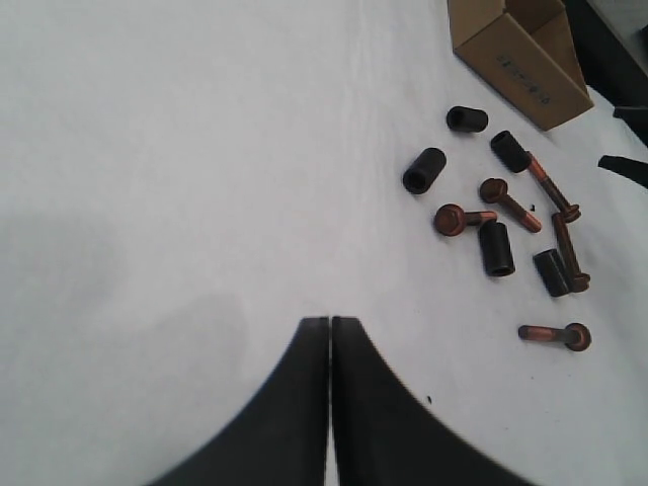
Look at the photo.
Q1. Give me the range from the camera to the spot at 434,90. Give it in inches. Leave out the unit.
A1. 15.0

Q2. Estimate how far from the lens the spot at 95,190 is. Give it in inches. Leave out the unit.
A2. 7.1

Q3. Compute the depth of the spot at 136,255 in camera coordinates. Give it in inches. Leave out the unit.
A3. 7.1

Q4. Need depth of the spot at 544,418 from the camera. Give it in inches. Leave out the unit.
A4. 12.2

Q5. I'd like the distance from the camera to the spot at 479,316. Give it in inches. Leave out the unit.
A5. 12.1

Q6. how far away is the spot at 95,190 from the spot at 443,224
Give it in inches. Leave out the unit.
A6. 8.0

